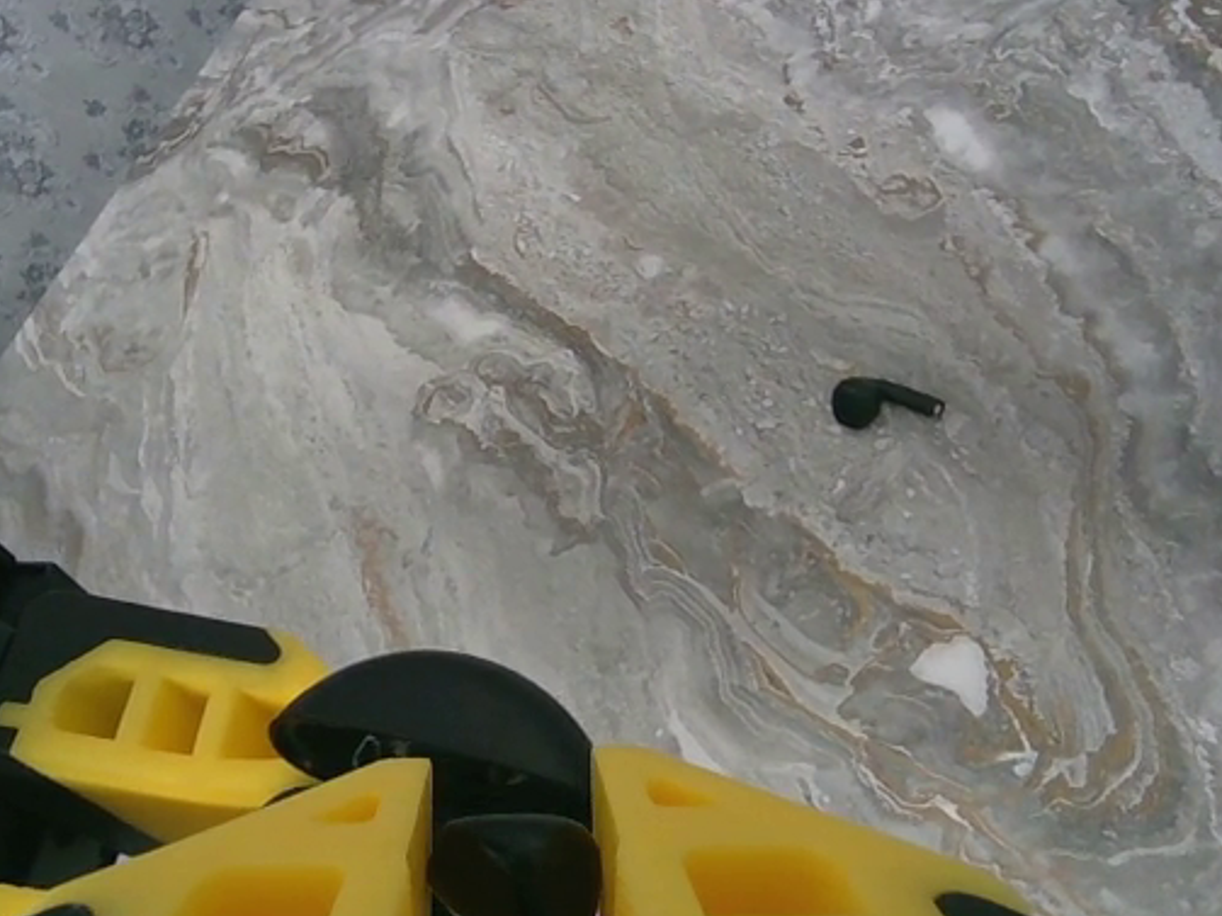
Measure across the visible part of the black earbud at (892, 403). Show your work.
Real size ≈ 3.3 cm
Opposite edges: (832, 403), (943, 403)
Apparent size = 943 - 832 = 111 px
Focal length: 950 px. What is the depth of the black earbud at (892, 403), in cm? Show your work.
Depth = focal length × real size / apparent size = 950 × 3.3 / 111 = 28.2 cm
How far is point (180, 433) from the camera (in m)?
0.464
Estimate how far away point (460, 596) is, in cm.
35.4
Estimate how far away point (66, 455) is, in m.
0.503
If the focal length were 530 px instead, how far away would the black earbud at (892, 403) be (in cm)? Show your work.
Depth = focal length × real size / apparent size = 530 × 3.3 / 111 = 15.8 cm
